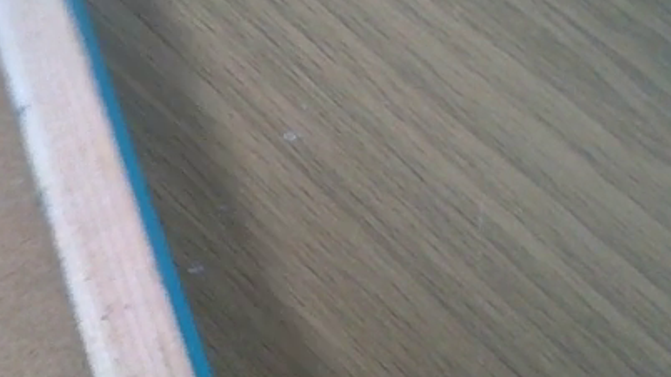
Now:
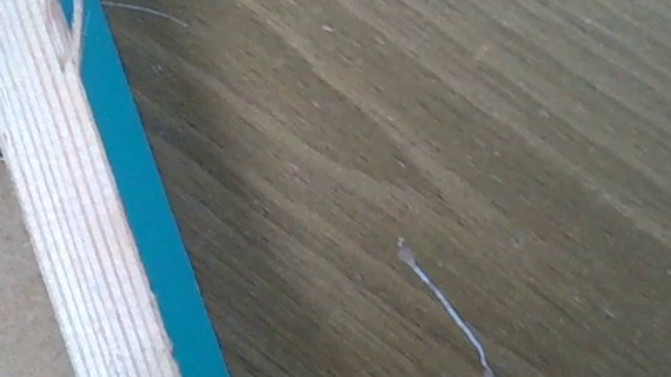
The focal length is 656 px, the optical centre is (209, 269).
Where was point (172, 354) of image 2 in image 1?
moved
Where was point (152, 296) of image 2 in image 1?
moved
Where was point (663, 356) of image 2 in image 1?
out of view
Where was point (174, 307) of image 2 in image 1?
moved
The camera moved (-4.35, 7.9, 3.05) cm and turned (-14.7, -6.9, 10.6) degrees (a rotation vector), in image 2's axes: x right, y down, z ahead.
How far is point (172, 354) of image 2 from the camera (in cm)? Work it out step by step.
Match in image 1: it moved, so can't triangulate
Depth by eye ≈ 8.3 cm
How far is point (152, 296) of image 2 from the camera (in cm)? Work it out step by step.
Match in image 1: it moved, so can't triangulate
Depth by eye ≈ 8.3 cm
